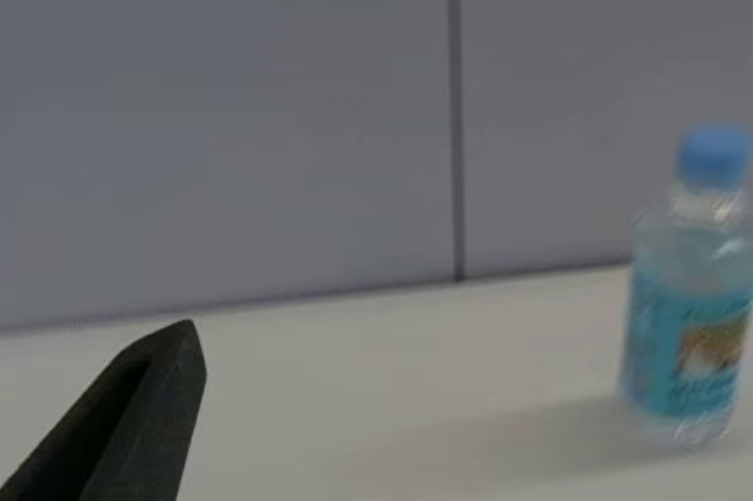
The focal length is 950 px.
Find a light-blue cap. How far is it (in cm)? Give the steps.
Location: (715, 148)
Edge pixels: (678, 153), (749, 159)
Size in the image = √((749 − 678)² + (159 − 153)²) = 71 px
True size ≈ 3.2 cm
Depth = focal length × true size / size in the image = 950 × 3.2 / 71 = 42.8 cm
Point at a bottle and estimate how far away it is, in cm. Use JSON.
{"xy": [702, 243], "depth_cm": 44.3}
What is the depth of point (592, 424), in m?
0.543
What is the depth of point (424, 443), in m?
0.532
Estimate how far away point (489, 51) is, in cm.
55.5
